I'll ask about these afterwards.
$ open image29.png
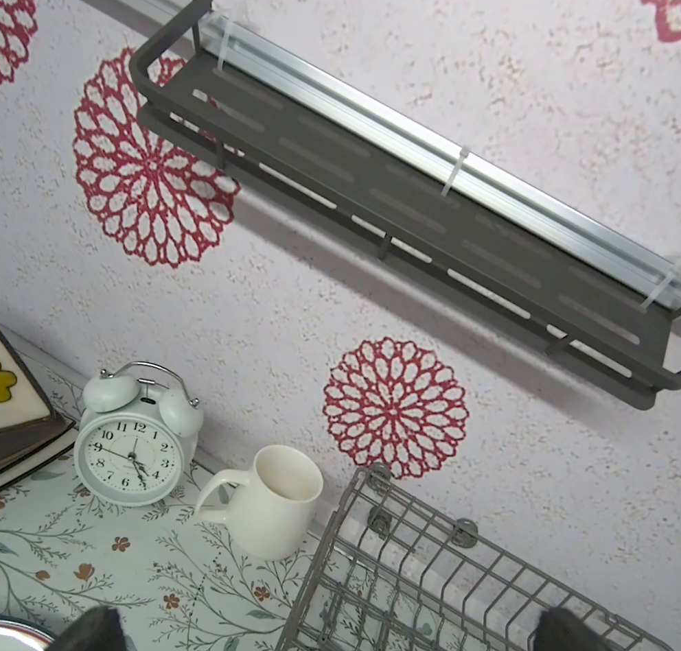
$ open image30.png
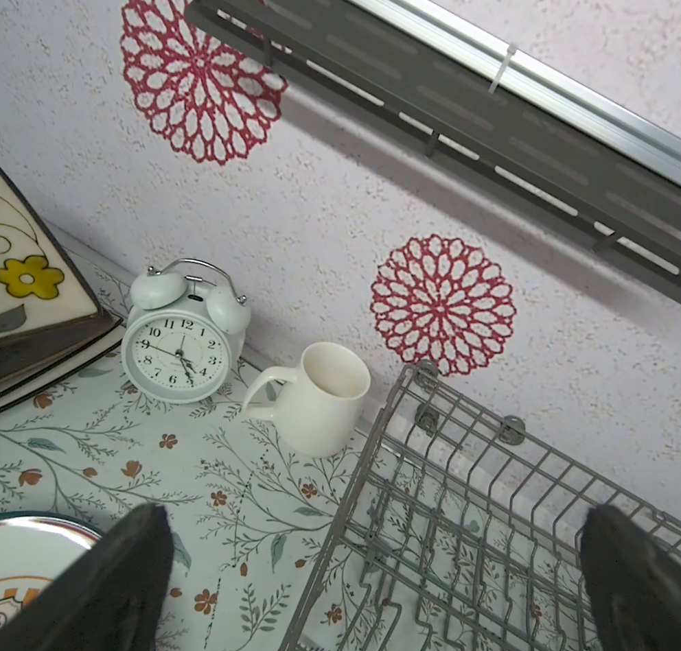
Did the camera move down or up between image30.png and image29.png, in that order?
Up
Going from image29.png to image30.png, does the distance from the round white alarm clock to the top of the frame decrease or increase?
Decrease
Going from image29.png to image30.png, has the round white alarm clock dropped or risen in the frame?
Risen
